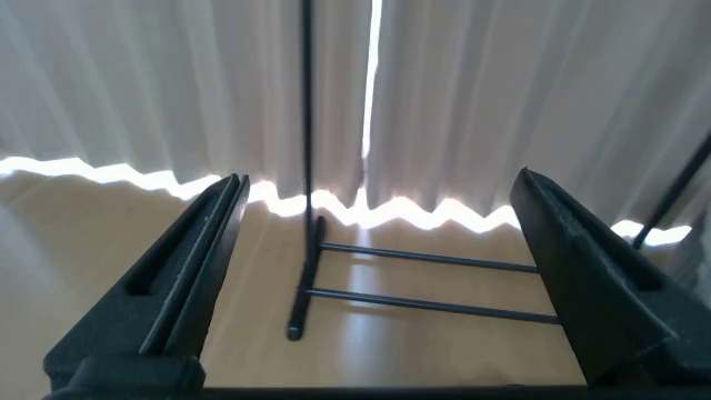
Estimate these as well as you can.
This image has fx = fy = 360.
Of pixel x=117, y=93 and pixel x=518, y=79, the more distant from the viewpoint is pixel x=117, y=93.
Pixel x=660, y=127 sits 35.2 in from the camera.
Pixel x=410, y=241 lies at roughly 42.0 in from the camera.
Pixel x=650, y=25 sits 30.2 in from the camera.
In camera coordinates, pixel x=27, y=90 has a depth of 42.4 in.
The depth of pixel x=440, y=129 is 38.6 in.
The actual distance between pixel x=27, y=90 and pixel x=117, y=93 is close to 11.6 in.
